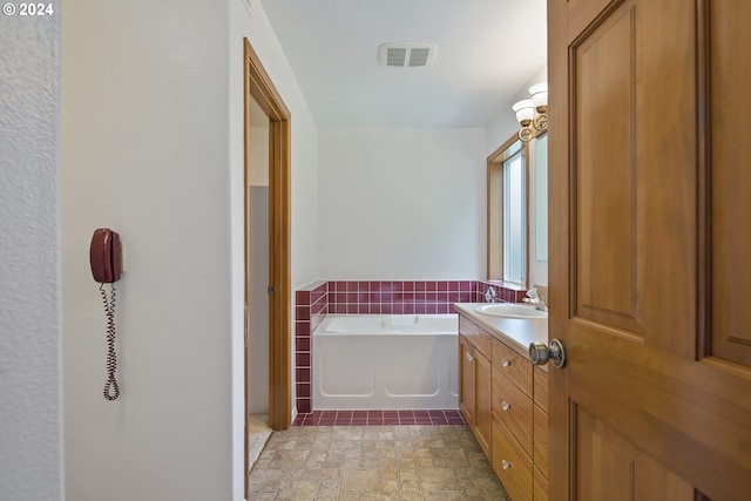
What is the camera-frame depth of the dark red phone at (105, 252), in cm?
140.0
